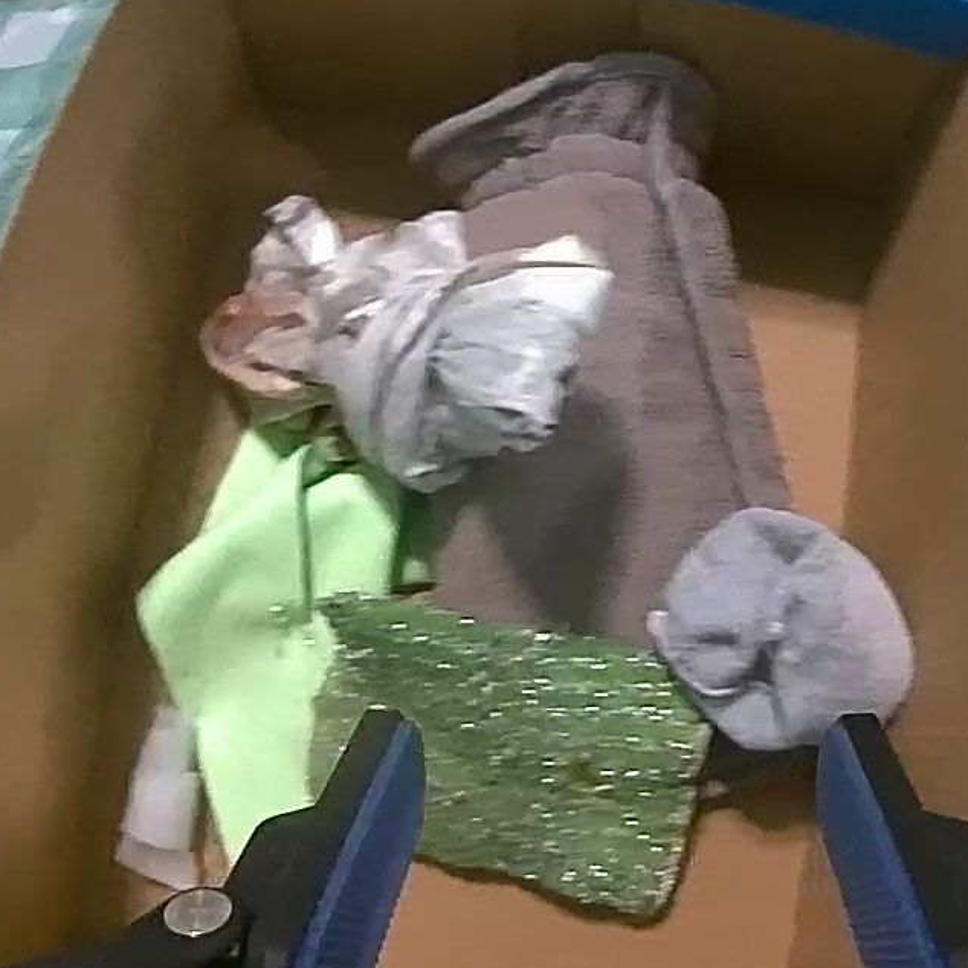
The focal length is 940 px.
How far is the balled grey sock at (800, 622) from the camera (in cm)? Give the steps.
Actual size ≈ 5.4 cm
Opposite edges: (695, 703), (873, 567)
Size in pixels = √((873 - 695)² + (703 - 567)²) = 224 px
Distance = focal length · actual size / size in pixels = 940 · 5.4 / 224 = 22.7 cm
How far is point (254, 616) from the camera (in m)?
0.25
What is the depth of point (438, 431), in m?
0.21
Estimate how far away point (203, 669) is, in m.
0.24
